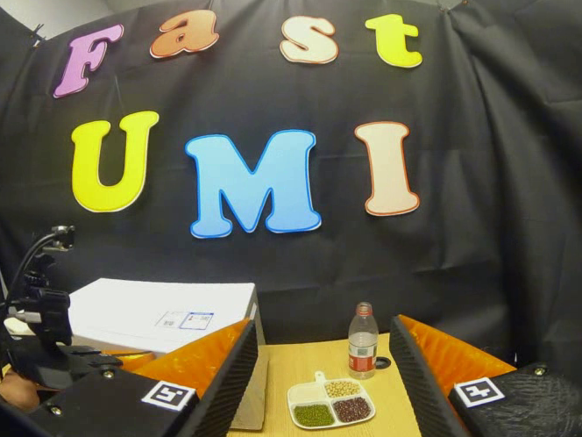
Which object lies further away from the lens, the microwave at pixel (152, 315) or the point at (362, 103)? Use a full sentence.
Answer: Measured from the camera, the farther of the microwave at pixel (152, 315) and the point at (362, 103) is the point at (362, 103).
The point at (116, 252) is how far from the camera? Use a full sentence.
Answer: Measured from the camera, the point at (116, 252) is 25.7 in away.
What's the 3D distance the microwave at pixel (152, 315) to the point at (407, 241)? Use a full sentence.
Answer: Taking depth into account, the microwave at pixel (152, 315) and the point at (407, 241) are 24.8 in apart.
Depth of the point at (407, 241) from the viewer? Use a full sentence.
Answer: The camera depth at the point at (407, 241) is 27.7 in.
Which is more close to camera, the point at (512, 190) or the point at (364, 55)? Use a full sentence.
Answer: In the depth comparison of the point at (512, 190) and the point at (364, 55), the closer one is the point at (512, 190).
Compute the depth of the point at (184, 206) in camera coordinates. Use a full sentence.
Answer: The camera is separated from the point at (184, 206) by 26.3 in.
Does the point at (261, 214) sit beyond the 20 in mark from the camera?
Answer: yes
